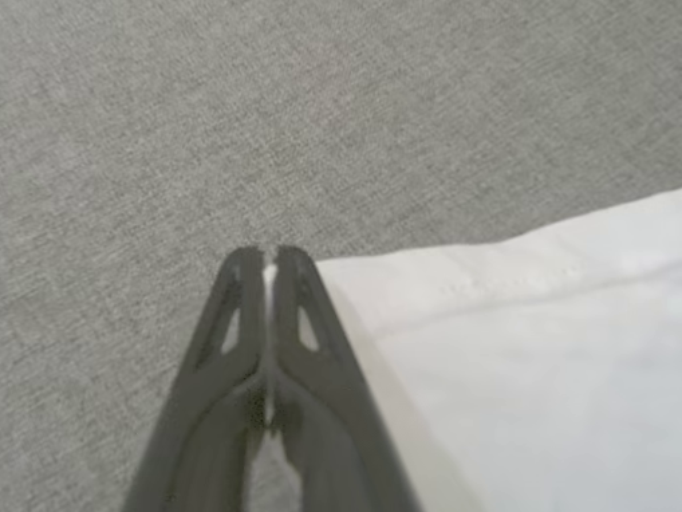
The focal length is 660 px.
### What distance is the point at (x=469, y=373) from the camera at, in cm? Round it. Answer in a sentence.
In this image, the depth of the point at (x=469, y=373) is roughly 14 cm.

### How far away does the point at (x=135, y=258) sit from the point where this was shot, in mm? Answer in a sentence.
The depth of the point at (x=135, y=258) is 145 mm.

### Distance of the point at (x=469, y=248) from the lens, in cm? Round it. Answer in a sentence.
Along the camera's viewing axis, the point at (x=469, y=248) is 15 cm out.

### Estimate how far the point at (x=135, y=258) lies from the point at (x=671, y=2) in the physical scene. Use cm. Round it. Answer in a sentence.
The distance separating the point at (x=671, y=2) and the point at (x=135, y=258) is roughly 16 cm.

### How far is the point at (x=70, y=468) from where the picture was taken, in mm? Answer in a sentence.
Looking through the camera, the point at (x=70, y=468) is about 129 mm away.

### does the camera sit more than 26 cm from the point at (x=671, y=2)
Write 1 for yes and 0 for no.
0

